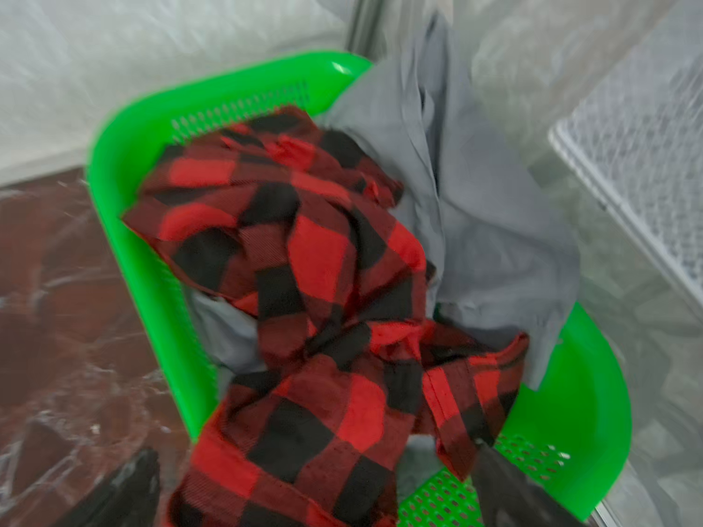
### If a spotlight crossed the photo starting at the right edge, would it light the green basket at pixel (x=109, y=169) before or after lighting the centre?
After.

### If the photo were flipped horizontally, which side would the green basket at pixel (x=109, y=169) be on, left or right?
Right.

